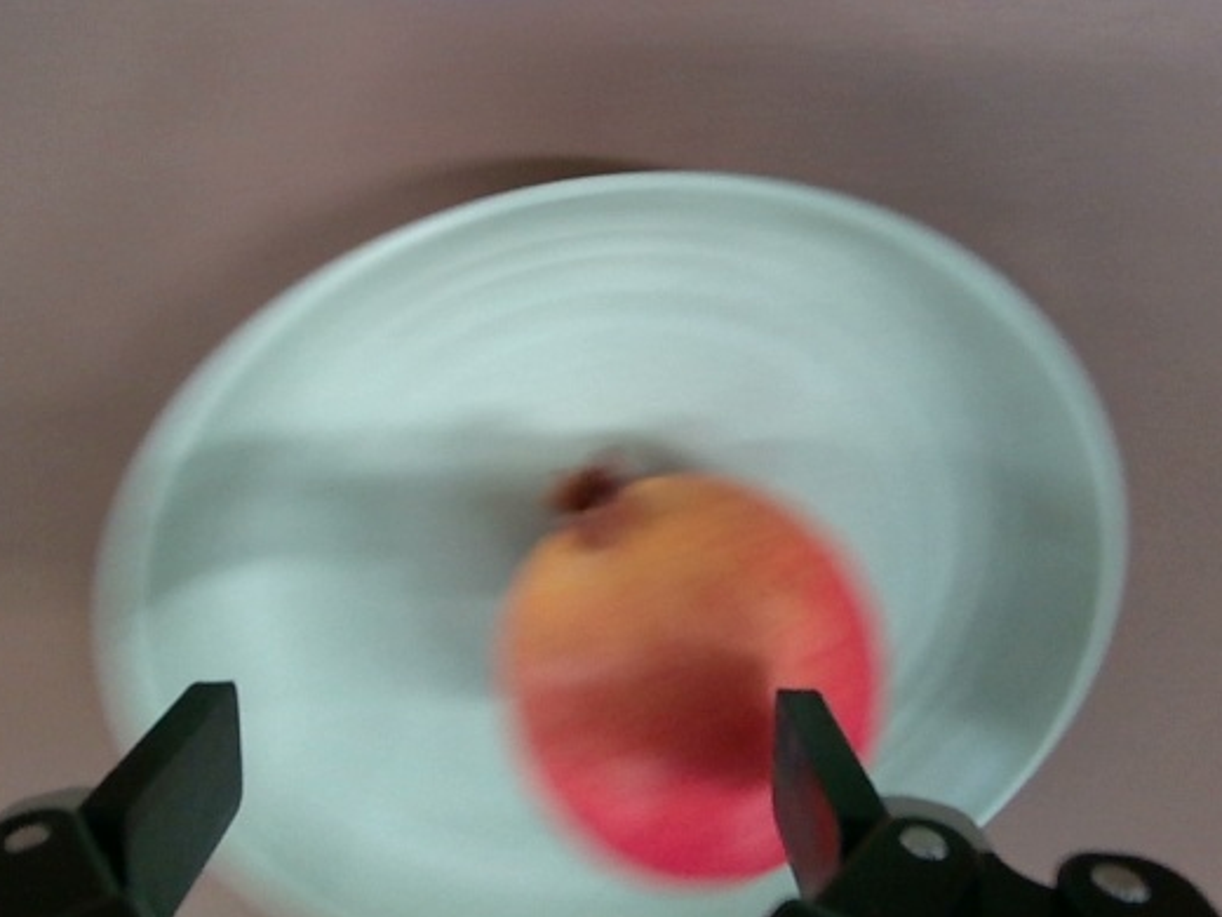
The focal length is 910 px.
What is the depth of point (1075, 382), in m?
0.20
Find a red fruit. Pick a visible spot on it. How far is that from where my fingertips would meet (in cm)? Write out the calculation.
Where the fingertips would meet: pixel (514, 708), depth ≈ 16.4 cm
Red fruit: pixel (680, 598), depth ≈ 16.4 cm
Ahead = object depth − fingertip depth = 16.4 − 16.4 = 0.0 cm
Right of the fingertips ≈ 3.0 cm
Down from the fingertips ≈ -2.0 cm
Distance = √(ahead² + right² + down²) = √(0.0² + 3.0² + (-2.0)²) = 3.6 cm
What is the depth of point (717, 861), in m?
0.16
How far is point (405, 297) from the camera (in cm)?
18.3
